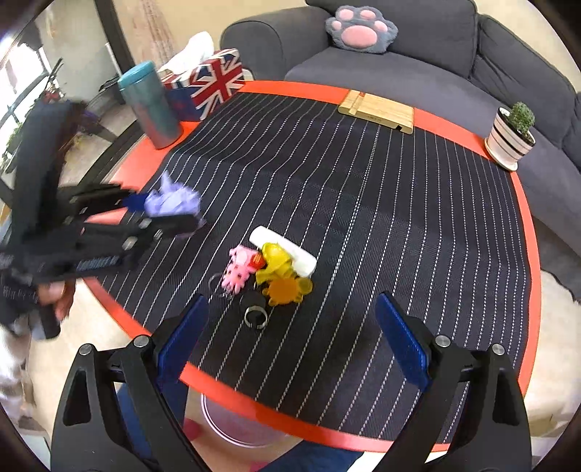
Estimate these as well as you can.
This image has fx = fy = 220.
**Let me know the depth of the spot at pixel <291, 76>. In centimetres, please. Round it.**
53 cm

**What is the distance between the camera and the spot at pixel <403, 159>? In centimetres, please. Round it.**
27 cm

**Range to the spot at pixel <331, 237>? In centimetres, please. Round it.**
22 cm

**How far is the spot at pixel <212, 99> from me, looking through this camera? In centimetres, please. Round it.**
35 cm

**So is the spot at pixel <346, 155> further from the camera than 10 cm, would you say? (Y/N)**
Y

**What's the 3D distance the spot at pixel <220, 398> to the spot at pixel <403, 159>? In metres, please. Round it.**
0.36 m

